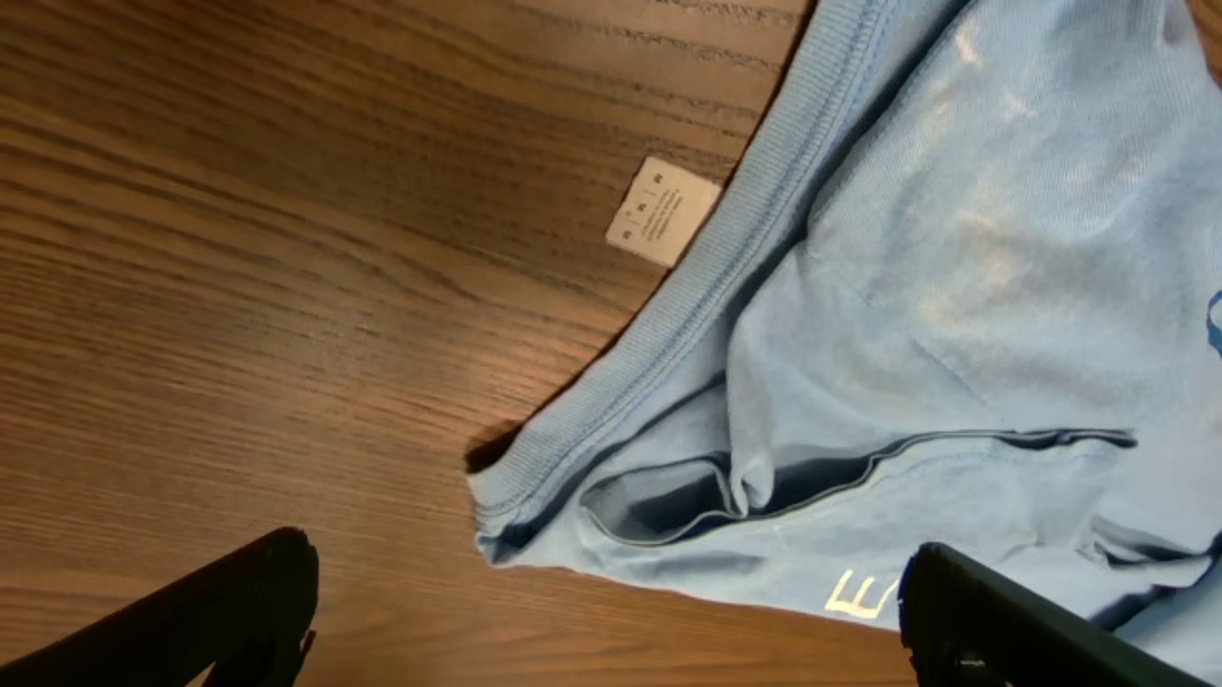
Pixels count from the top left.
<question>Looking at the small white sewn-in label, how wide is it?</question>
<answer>0.9 inches or so.</answer>
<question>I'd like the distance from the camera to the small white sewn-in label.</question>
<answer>Approximately 6.6 inches.</answer>
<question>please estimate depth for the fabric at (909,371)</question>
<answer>The depth is 7.8 inches.</answer>
